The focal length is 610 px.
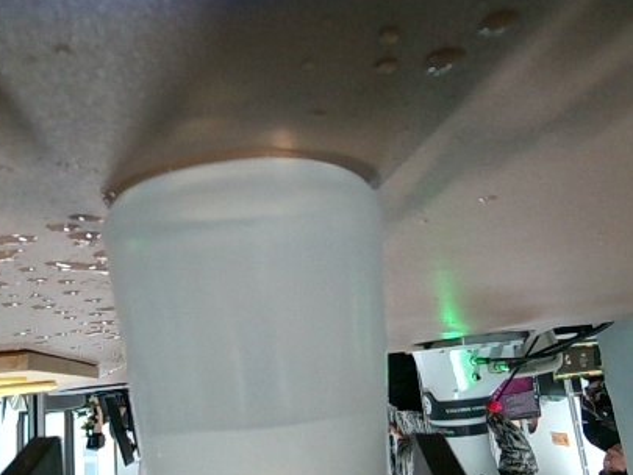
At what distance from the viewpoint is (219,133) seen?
0.378ft

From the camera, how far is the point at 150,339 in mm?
128

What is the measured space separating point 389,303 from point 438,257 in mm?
188

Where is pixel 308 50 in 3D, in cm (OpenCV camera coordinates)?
(-0.1, -2.8, 9.0)

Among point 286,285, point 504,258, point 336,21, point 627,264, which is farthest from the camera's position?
point 627,264

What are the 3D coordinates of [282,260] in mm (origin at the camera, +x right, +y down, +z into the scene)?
(-7, 5, 125)

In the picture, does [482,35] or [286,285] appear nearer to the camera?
[482,35]

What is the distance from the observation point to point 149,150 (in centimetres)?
12.0

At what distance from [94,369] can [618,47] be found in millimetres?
775

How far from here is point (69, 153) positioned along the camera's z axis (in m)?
0.115

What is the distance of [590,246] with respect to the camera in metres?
0.295

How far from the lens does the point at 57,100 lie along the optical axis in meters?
0.094

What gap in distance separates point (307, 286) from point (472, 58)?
55mm

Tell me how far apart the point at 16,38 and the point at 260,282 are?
2.55 inches

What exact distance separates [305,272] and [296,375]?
0.82 inches

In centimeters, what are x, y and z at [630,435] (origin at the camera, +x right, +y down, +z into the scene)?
(99.5, 62.8, 198.4)

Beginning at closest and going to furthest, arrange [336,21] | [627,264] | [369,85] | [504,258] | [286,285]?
[336,21]
[369,85]
[286,285]
[504,258]
[627,264]

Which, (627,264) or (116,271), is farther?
(627,264)

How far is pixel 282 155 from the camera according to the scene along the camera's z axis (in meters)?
0.132

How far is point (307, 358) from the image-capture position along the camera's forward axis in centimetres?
12.3

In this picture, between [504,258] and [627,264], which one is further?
[627,264]

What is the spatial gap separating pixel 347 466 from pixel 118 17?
3.74 inches

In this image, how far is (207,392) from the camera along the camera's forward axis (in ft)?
0.398
